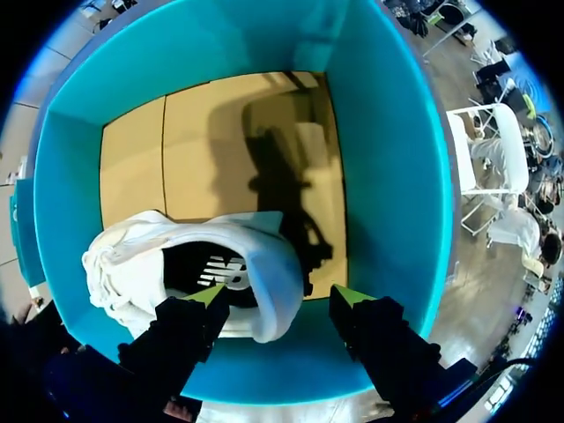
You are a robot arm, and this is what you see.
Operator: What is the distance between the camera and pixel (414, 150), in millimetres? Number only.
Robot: 78
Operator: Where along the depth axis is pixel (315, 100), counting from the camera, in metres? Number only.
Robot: 0.187
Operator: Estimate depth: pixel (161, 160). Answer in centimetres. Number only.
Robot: 18.9
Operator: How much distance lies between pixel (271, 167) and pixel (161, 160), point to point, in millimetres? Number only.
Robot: 139
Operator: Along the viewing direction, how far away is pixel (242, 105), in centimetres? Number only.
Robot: 18.6
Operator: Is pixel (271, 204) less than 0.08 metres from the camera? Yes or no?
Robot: No.
